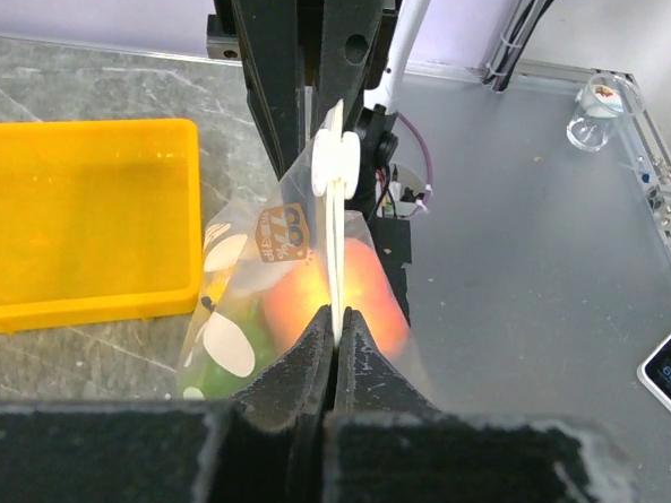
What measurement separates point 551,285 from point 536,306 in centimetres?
4.3

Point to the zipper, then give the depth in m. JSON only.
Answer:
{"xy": [336, 244], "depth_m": 0.120}

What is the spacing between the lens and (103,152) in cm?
61.2

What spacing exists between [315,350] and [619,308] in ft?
2.04

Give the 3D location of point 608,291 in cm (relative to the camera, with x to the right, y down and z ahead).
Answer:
(35.6, 5.2, 61.4)

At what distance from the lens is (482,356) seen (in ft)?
1.78

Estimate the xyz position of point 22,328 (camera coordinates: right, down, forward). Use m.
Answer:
(-0.308, 0.076, 0.495)

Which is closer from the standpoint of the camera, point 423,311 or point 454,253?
point 423,311

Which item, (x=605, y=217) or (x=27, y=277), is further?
(x=605, y=217)

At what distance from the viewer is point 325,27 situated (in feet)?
0.52

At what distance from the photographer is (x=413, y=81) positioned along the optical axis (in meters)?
0.80

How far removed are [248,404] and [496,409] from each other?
49.3 cm

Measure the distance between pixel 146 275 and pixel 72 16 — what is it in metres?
0.48

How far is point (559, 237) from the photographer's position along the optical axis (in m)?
0.65

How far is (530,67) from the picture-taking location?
0.85m

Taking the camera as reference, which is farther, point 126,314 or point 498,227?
point 498,227

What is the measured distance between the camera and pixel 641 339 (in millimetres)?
581

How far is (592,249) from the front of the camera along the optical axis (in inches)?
25.61
